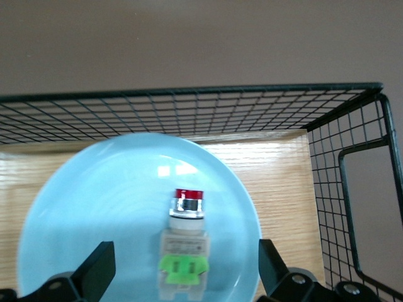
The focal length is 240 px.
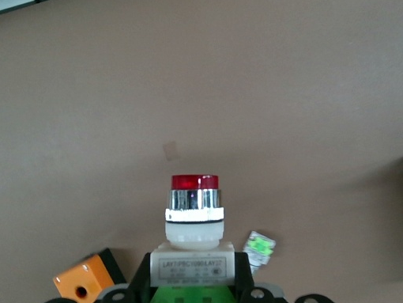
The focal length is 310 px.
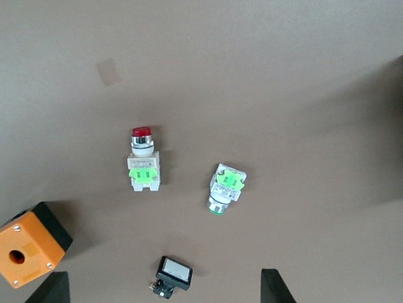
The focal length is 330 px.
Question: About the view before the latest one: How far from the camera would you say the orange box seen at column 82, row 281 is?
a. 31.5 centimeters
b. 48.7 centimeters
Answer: b.

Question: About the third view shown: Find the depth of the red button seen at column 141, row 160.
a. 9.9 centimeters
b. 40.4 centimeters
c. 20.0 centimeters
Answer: b.

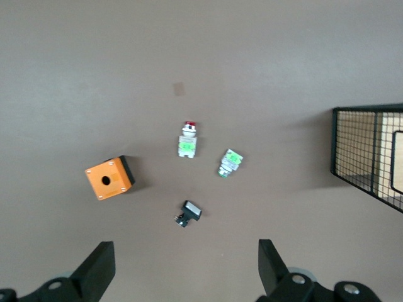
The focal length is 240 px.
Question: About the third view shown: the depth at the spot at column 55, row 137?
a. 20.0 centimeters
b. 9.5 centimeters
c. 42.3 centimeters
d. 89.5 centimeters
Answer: c.

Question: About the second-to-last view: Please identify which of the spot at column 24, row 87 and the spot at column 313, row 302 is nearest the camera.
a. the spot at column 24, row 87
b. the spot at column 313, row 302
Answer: a.

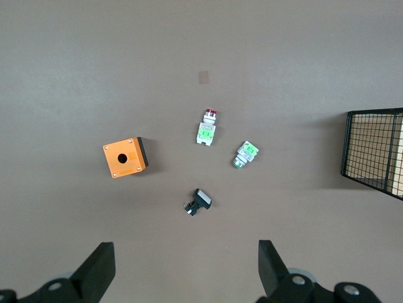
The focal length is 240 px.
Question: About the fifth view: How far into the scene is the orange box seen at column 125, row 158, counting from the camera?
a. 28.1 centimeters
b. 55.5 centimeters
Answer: b.

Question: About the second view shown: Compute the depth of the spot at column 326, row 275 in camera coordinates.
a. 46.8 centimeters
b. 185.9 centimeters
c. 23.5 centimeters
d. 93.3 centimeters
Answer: a.

